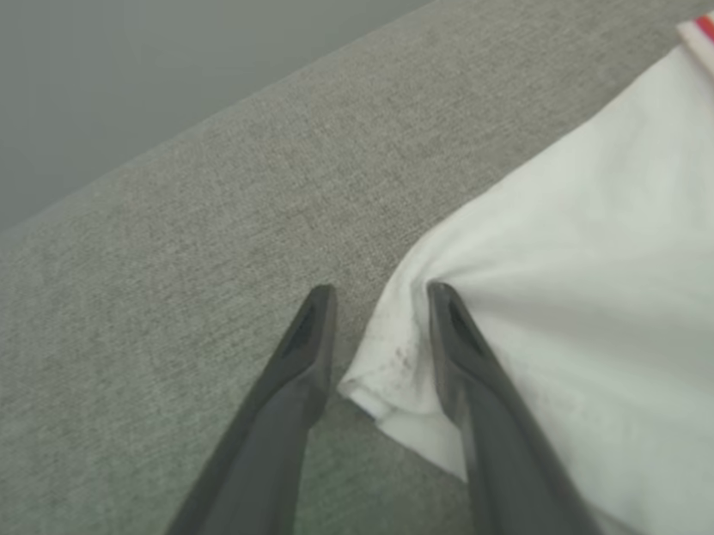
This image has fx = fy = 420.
Which is closer to the camera if you compare point x=309, y=18 and point x=64, y=17?
Answer:
point x=64, y=17
In this picture, how far from the camera is point x=191, y=114?
Answer:
37.5cm
I'm trying to figure out if point x=277, y=63 or point x=460, y=65 is closer to the camera. Which?
Answer:
point x=460, y=65
Work out how far point x=191, y=114 is from point x=64, y=17.
Answer:
11.5cm
What's the depth of point x=46, y=65 in this frame?
Answer:
29.7cm
What's the camera depth reading for point x=370, y=9?
Answer:
34.3cm
